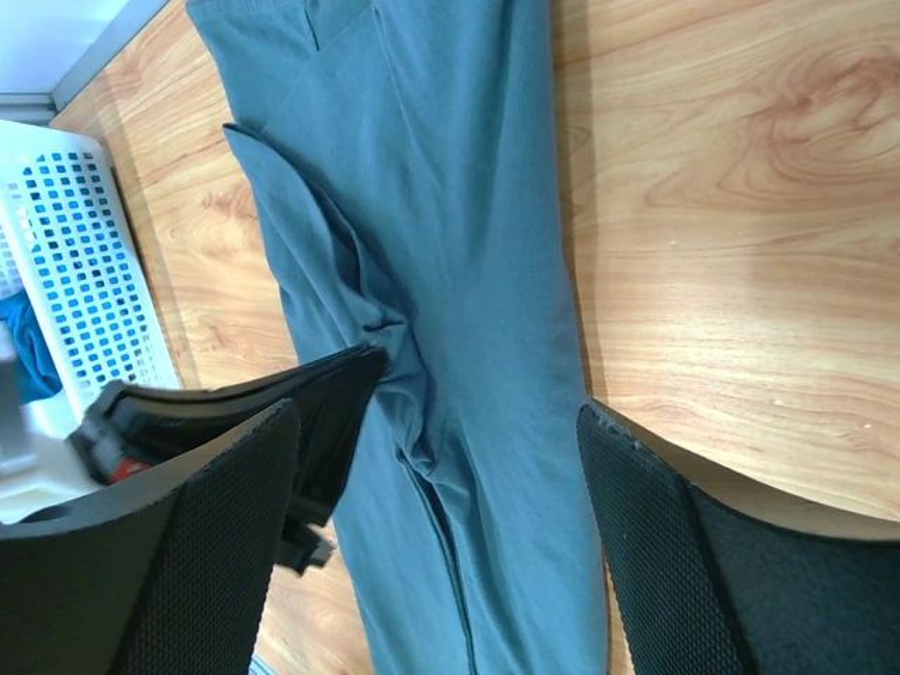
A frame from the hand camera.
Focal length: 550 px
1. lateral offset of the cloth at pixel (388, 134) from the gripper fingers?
To be in line with the cloth at pixel (388, 134), the fingertips should slide 2.4 cm left.
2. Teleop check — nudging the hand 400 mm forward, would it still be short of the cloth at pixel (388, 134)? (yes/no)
no
